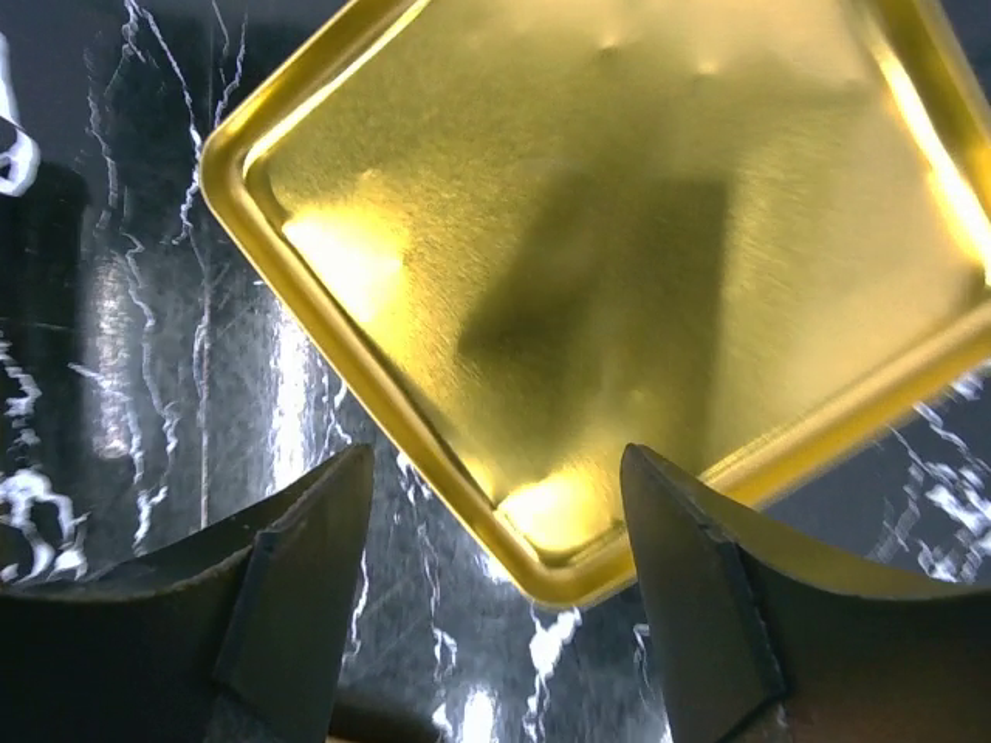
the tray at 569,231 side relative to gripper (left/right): right
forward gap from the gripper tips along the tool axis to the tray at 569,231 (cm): 6.4
